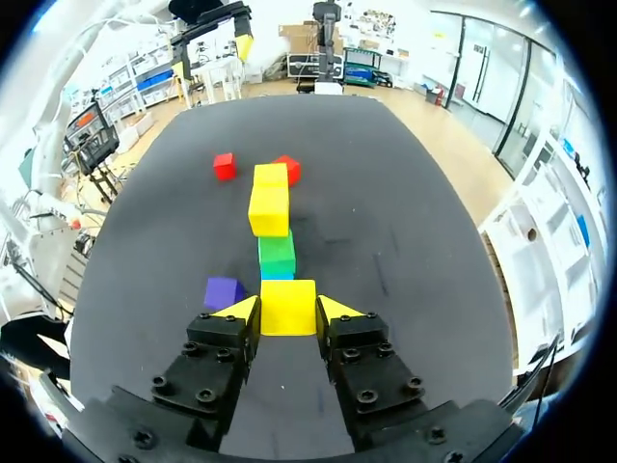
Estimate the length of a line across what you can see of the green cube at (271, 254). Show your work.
Real span ~ 2.9 cm
Edges: (258, 256), (294, 252)
Span in pixels = sqrt((294 - 258)**2 + (256 - 252)**2) = 36 px
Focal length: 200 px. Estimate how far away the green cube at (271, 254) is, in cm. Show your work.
Distance = focal length * real span / span in pixels = 200 * 2.9 / 36 = 16.1 cm
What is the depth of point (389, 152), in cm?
35.4
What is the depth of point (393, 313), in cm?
18.6
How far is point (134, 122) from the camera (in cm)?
207.5
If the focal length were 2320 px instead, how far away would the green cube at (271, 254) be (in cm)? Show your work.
Distance = focal length * real span / span in pixels = 2320 * 2.9 / 36 = 186.9 cm
